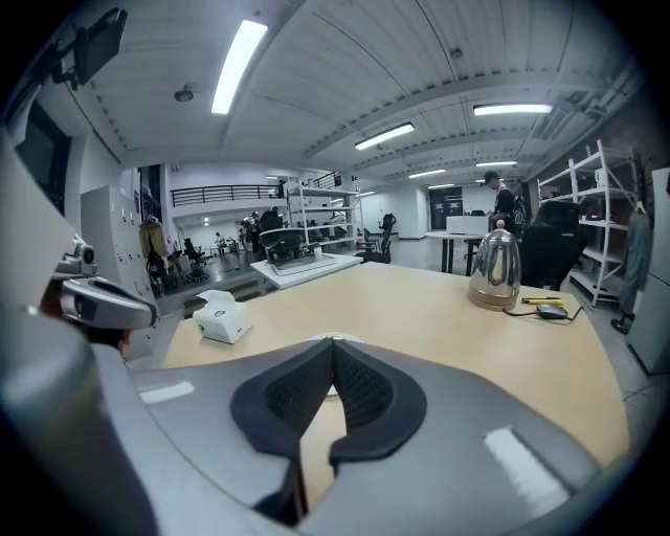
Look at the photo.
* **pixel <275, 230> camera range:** 818 millimetres
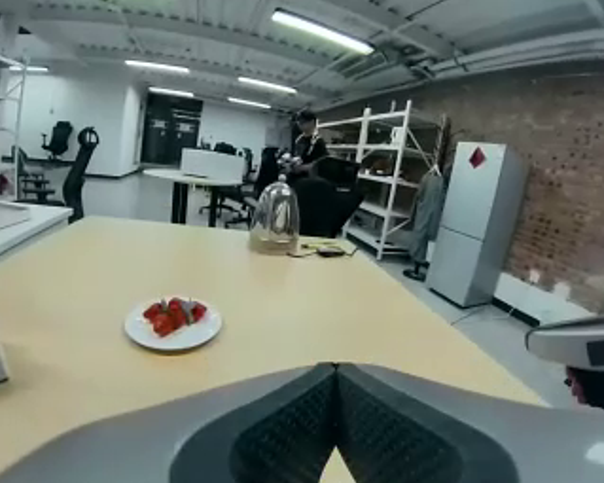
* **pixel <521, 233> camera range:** 2294 millimetres
